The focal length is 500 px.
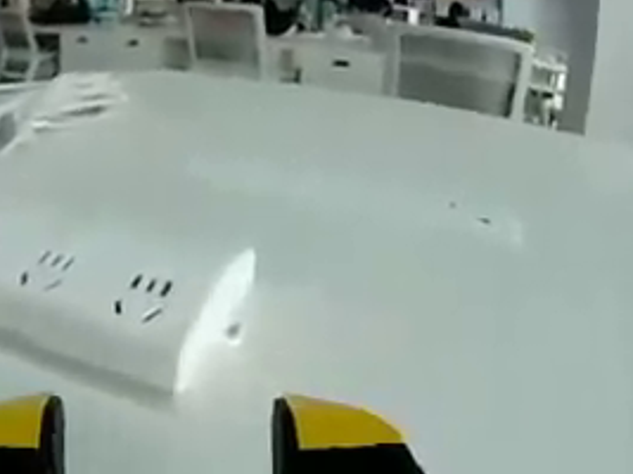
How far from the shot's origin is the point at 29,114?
42.6cm

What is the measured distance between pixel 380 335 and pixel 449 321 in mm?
44

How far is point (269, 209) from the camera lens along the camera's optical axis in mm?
351

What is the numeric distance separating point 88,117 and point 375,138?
338 millimetres

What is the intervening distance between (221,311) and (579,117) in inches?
114.48

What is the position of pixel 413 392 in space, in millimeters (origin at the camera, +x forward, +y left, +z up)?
(202, -43, -64)

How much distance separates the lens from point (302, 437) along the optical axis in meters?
0.10

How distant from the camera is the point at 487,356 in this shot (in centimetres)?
23.1

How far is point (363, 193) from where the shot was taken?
0.40 m

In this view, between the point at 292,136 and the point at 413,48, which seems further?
the point at 413,48

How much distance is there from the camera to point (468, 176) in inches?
19.01

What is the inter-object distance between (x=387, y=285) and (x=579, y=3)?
3148 mm

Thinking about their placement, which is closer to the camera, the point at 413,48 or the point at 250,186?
the point at 250,186

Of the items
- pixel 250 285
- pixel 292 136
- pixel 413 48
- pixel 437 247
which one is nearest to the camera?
pixel 250 285

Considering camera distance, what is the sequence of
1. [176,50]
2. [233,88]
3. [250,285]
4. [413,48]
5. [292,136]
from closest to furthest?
[250,285], [292,136], [233,88], [413,48], [176,50]

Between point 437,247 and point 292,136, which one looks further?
point 292,136

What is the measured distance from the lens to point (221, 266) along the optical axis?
203 mm

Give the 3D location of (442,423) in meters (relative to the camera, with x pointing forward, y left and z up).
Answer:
(0.188, -0.054, -0.073)

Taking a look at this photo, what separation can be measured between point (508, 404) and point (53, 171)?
36.2 centimetres

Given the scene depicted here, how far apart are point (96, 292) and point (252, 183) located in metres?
0.23

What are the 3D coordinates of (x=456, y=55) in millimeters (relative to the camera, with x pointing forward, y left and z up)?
(1389, -440, 513)

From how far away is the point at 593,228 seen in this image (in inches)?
15.96

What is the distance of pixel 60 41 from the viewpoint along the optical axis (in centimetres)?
268.8
